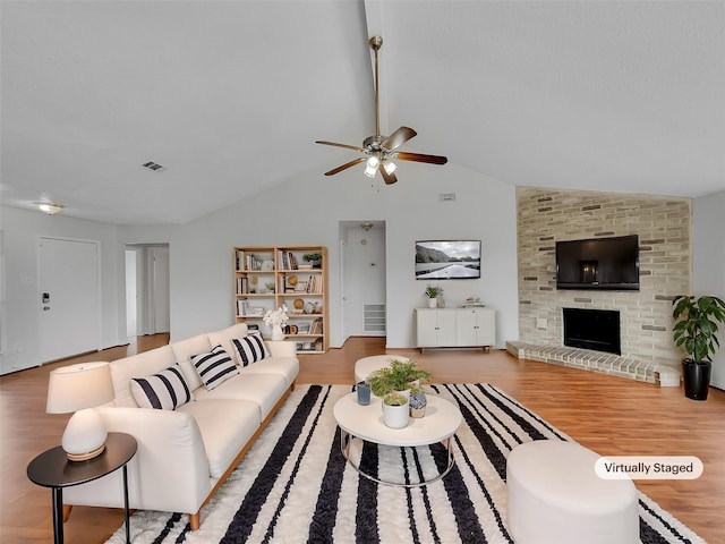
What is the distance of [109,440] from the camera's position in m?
1.58

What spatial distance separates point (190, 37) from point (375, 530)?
3.23 m

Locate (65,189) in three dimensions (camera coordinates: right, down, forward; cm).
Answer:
(-352, -97, 388)

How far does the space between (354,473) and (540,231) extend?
4.53 metres

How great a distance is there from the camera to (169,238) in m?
5.86

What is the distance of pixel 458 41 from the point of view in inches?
97.8

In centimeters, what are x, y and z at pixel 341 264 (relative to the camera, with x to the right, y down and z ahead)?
(-37, -13, 575)

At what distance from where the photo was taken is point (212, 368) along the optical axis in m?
2.63

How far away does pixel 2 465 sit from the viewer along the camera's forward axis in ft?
7.50

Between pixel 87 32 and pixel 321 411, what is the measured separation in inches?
127

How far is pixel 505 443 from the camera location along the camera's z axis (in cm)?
240

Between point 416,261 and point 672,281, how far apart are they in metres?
3.22

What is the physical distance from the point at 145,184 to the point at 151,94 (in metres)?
1.80

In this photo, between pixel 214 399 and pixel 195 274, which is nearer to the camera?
pixel 214 399

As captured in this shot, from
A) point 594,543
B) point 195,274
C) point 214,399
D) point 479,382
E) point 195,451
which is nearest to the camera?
point 594,543

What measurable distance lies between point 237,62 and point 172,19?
561mm

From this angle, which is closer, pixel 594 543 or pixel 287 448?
pixel 594 543

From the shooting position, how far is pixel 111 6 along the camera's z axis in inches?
76.4

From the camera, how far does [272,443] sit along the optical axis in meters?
2.44

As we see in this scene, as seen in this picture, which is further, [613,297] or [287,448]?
[613,297]

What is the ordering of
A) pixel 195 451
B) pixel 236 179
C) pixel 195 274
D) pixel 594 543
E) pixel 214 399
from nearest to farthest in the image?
pixel 594 543, pixel 195 451, pixel 214 399, pixel 236 179, pixel 195 274

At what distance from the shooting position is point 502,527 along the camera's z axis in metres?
1.63

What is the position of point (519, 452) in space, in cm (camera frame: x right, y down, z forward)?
(79, 92, 166)
